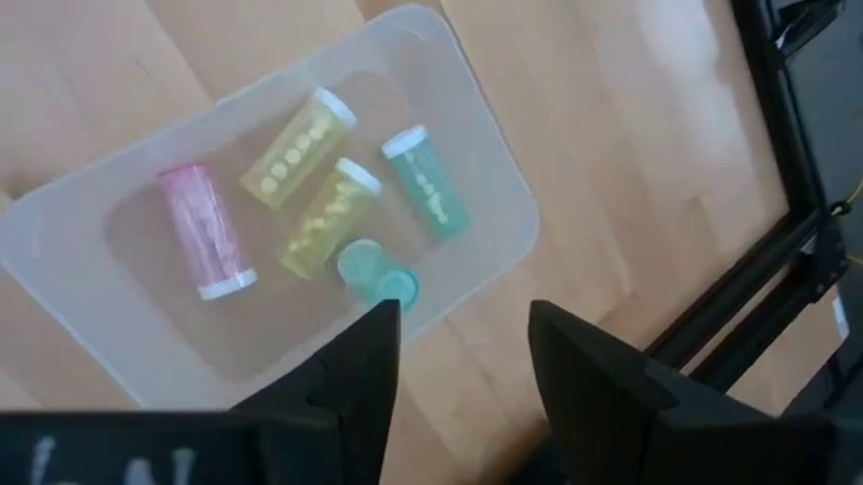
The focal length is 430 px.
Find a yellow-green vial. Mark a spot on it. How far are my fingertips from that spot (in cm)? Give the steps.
Where the fingertips would meet: pixel (472, 316), depth ≈ 10.9 cm
Yellow-green vial: pixel (321, 123), depth ≈ 23.0 cm
Forward = object depth - fingertip depth = 23.0 - 10.9 = 12.1 cm
Right of the fingertips ≈ -6.8 cm
Down from the fingertips ≈ -8.2 cm
Straight-line distance = √(forward² + right² + down²) = √(12.1² + (-6.8)² + (-8.2)²) = 16.1 cm
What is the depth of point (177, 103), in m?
0.208
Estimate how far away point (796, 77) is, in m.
0.355
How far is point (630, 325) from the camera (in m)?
0.335
